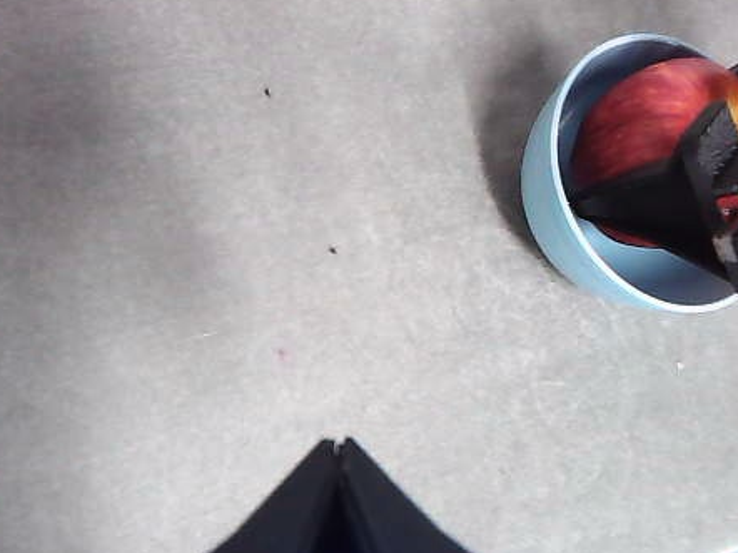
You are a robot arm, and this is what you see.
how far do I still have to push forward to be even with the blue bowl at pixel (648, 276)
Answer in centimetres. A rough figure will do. Approximately 22 cm.
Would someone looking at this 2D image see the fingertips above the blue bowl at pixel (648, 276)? No.
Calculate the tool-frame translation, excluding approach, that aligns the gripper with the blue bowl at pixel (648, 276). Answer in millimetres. Move the gripper 141 mm to the right and 36 mm down.
